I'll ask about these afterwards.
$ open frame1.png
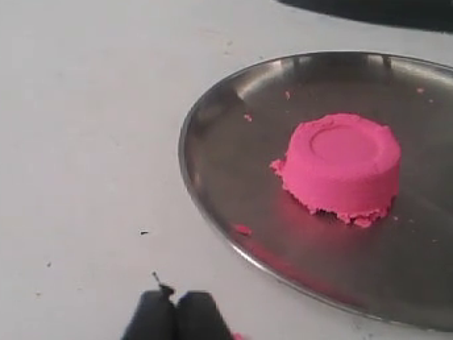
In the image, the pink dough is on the right.
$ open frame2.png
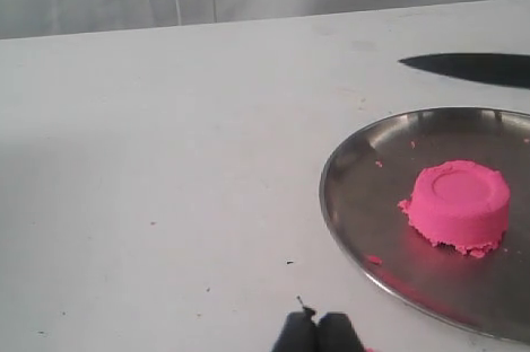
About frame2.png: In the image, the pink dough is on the right.
